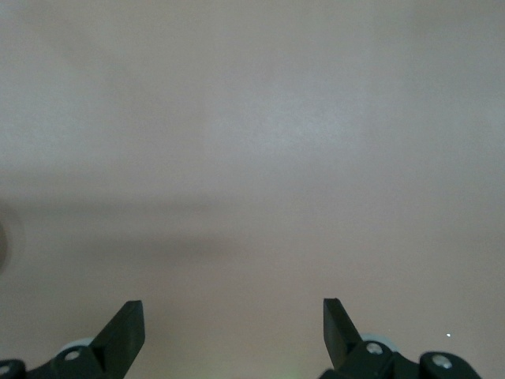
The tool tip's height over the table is 490 mm.
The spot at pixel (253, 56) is 0 mm above the table.
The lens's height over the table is 647 mm.
